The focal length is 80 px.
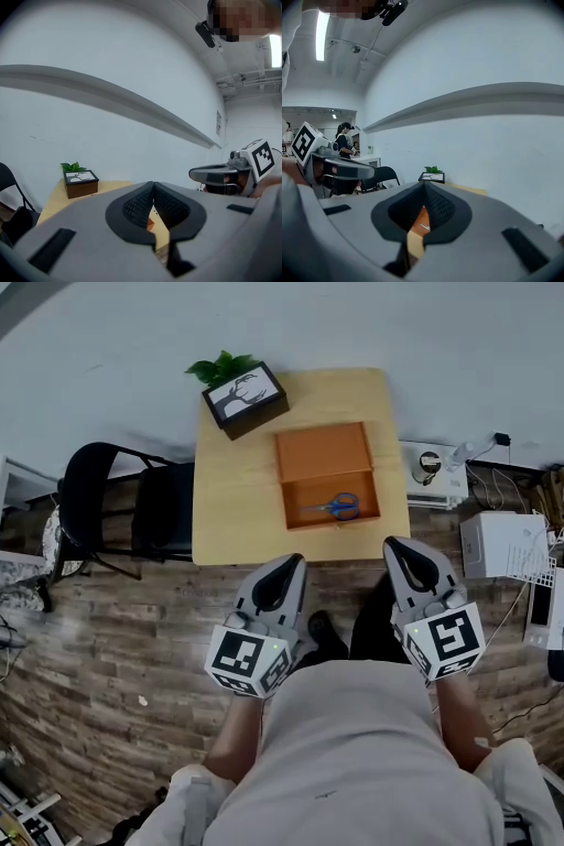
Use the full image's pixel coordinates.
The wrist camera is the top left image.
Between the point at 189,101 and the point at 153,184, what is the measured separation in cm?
113.5

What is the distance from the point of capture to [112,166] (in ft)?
2.378

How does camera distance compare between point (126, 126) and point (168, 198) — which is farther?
point (126, 126)

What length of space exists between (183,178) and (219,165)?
1.258 meters

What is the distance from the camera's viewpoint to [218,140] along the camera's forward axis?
5.004 ft

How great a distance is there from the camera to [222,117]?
165.9cm

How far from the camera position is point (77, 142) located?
23.41 inches

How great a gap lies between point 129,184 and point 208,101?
1871 mm

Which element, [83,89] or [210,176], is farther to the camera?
[83,89]

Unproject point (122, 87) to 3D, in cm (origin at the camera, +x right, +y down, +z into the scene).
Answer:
(-13.7, -38.4, 53.9)

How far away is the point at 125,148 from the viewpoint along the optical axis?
75.9 centimetres

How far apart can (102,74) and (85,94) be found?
0.732ft

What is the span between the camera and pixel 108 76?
0.487 meters

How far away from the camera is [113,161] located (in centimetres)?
72.4

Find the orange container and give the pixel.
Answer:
(149, 225)

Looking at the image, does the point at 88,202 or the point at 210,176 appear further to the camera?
the point at 210,176

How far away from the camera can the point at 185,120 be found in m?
0.856

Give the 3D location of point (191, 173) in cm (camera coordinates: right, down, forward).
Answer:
(11.7, 7.6, 16.3)
